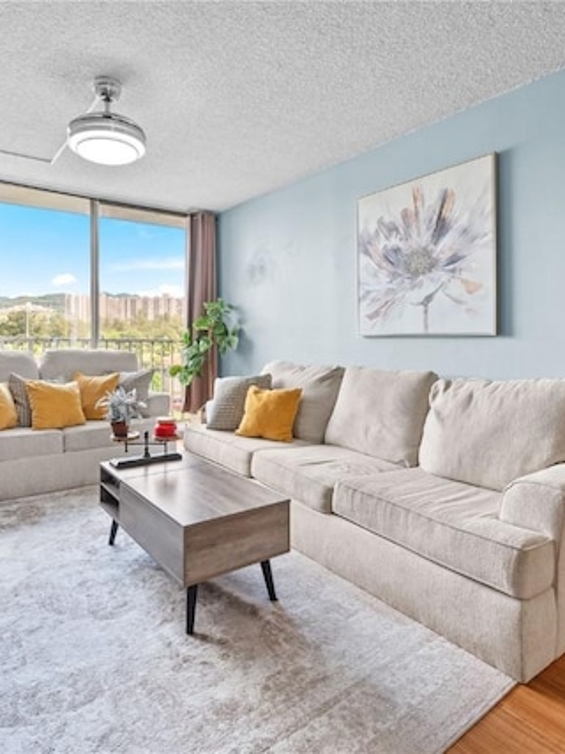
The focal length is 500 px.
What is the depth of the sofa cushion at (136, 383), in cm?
408.8
